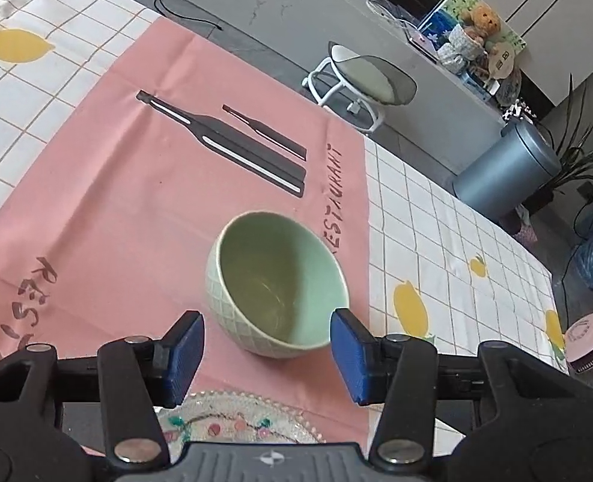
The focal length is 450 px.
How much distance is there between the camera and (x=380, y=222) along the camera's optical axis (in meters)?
0.46

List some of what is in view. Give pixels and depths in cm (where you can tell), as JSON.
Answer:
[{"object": "light green bowl", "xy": [277, 285], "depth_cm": 31.5}, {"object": "floral glass plate", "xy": [237, 422]}]

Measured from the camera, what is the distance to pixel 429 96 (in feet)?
4.90

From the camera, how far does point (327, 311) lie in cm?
29.5

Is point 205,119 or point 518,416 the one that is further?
point 205,119

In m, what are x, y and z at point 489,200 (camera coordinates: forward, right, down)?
(1.539, 0.713, -0.140)

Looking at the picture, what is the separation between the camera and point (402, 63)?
4.648 feet

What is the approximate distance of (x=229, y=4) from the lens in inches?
51.56

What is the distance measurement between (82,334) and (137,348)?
15.3 cm

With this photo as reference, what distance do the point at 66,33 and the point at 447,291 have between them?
0.46 metres

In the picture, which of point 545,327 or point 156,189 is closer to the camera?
point 156,189

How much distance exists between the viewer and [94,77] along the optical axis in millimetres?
335

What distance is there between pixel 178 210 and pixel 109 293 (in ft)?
0.29

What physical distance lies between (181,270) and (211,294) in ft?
0.16

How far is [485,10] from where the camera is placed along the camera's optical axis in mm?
1401

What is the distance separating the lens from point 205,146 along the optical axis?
1.206ft

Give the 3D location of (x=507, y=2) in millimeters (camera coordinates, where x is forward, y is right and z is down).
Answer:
(1405, 829, -895)

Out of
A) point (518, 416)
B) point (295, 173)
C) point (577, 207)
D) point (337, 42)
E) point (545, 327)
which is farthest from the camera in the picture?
point (577, 207)
